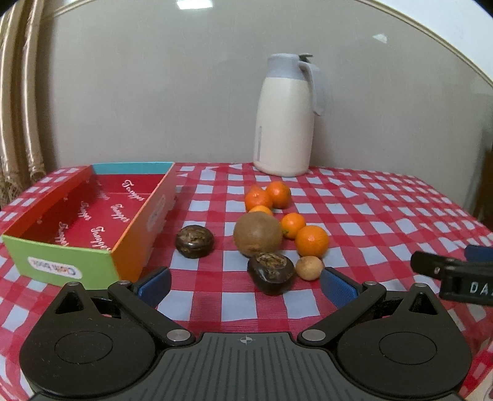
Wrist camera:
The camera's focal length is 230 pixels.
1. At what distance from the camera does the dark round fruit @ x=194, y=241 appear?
Roughly 234 mm.
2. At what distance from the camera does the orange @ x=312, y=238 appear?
Roughly 234 mm.
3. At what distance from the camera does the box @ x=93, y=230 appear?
Roughly 260 mm.
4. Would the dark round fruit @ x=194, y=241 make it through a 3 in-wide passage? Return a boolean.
True
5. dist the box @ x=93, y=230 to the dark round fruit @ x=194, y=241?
They're about 153 mm apart.
